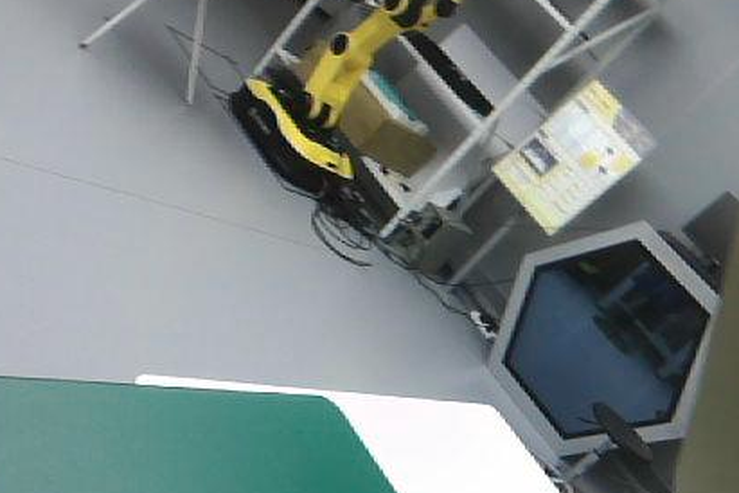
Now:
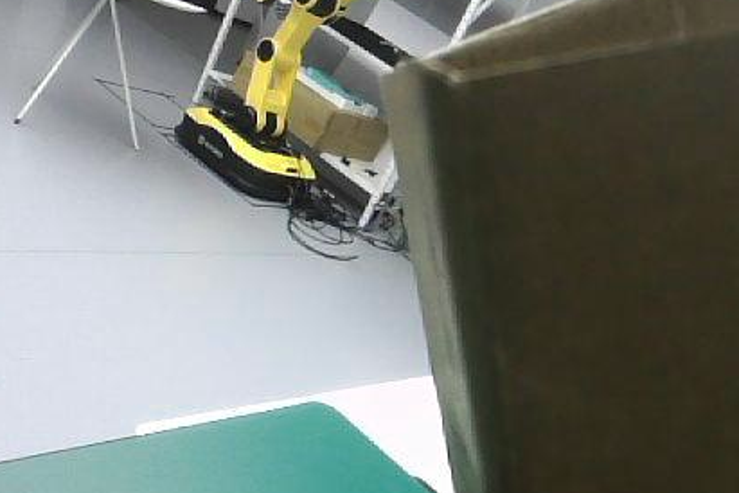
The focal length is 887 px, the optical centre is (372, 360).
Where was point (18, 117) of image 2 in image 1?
[85, 43]
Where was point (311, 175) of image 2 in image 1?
[349, 175]
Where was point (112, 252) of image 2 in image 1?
[140, 197]
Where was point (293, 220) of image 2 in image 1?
[319, 213]
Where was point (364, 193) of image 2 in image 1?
[393, 205]
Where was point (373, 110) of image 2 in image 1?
[424, 129]
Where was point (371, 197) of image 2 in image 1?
[399, 211]
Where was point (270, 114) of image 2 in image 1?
[326, 105]
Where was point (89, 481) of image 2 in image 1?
[95, 418]
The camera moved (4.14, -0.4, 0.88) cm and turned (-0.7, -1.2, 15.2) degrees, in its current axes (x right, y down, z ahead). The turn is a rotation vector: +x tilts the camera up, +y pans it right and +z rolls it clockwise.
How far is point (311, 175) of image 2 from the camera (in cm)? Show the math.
Same point in image 1: (349, 175)
Lens distortion: small
Without the rotation = (349, 175) rotated by (0.7, 1.2, -15.2) degrees = (318, 174)
Disparity in x = 318 - 311 = 7 px, too small to triangulate
Depth ~ 504.6 cm
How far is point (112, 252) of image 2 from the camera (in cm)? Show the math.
Same point in image 1: (140, 197)
Lens distortion: small
Without the rotation = (140, 197) rotated by (0.7, 1.2, -15.2) degrees = (123, 251)
Disparity in x = 123 - 112 = 11 px
Pixels from centre = 123 - 372 = -249 px
Depth = (focal length * move right - pixels from centre * move ahead) / disparity = (887 * 4.14 - (-249) * 0.88) / 11 = (3672.18 - (-219.12)) / 11 = 3891.3 / 11 = 353.8 cm
